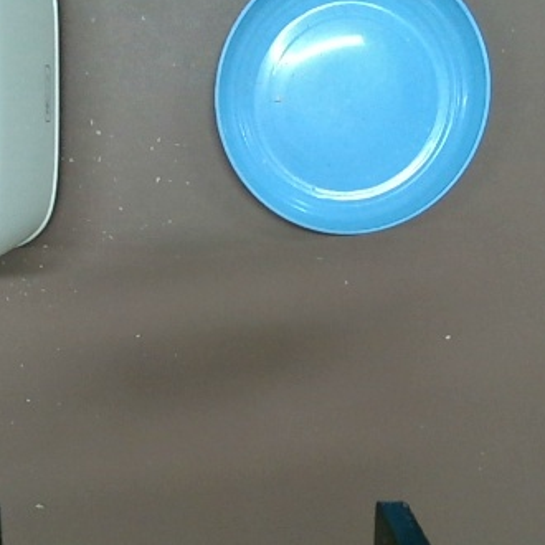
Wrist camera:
Tell me whether the blue plate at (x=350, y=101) is above or below the gripper axis in the wrist view, and how far. A rough figure will do. Use a full sentence.
In the tool frame, the up-or-down offset from the tool line to the blue plate is 16 cm up.
Is the target, the blue plate, left or right of where the fingers are? Use a full sentence.
Relative to the gripper, the blue plate is on the right.
how much further does the gripper need to advance to be level with the blue plate
A rough figure will do. Use a full sentence.
Counting only the direction the gripper points, the blue plate is ahead of the jaw tips by 33 cm.
